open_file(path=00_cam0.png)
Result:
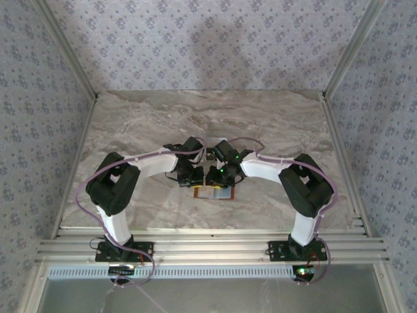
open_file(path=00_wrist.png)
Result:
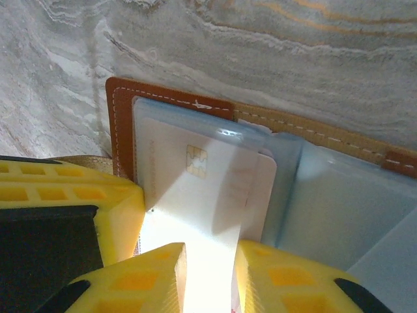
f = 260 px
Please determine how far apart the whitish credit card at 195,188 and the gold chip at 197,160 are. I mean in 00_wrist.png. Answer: 1.1 cm or so.
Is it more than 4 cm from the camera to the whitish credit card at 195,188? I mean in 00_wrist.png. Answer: Yes.
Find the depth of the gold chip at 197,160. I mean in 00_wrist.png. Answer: It's about 8.9 cm away.
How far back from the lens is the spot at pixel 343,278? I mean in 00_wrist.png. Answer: The spot at pixel 343,278 sits about 6.3 cm away.
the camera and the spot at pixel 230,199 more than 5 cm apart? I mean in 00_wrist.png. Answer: Yes.
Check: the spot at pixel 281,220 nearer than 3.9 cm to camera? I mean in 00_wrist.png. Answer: No.
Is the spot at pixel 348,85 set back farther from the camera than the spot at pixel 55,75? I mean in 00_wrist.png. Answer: No.
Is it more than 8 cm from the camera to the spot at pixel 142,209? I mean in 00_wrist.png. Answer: Yes.
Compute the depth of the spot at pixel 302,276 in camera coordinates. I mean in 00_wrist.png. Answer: The camera is 6.8 cm from the spot at pixel 302,276.
